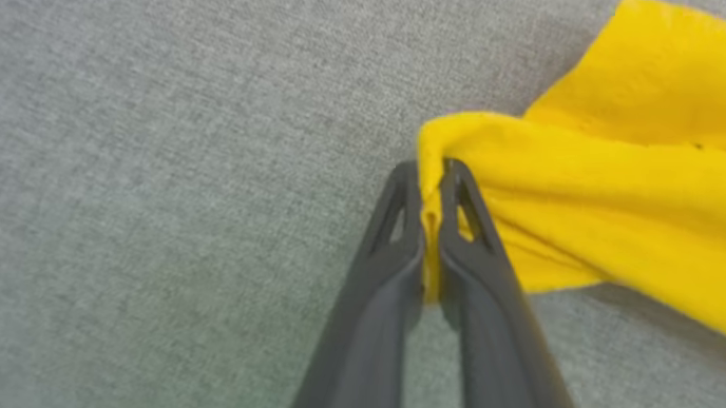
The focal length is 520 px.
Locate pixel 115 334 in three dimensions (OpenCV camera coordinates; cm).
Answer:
(-5.2, 2.7, 11.6)

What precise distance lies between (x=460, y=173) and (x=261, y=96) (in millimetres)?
52

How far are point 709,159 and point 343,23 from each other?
0.303 feet

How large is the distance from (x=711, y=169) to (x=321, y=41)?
3.74 inches

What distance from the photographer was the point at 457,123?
105mm

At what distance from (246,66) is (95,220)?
0.155ft

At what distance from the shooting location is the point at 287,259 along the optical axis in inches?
4.58

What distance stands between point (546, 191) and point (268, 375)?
0.232 ft

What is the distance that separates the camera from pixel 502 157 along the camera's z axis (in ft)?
0.351

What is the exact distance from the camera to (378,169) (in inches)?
4.68

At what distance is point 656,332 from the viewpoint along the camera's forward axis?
0.377ft

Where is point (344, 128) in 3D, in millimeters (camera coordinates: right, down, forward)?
(-4, -18, 120)

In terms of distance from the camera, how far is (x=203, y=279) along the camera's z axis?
11.6cm

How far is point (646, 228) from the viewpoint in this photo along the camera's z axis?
0.355 feet

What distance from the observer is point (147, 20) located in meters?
0.123

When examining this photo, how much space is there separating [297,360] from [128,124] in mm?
65

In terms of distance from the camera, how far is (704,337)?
0.115m

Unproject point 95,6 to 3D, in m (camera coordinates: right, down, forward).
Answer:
(-0.064, -0.048, 0.124)
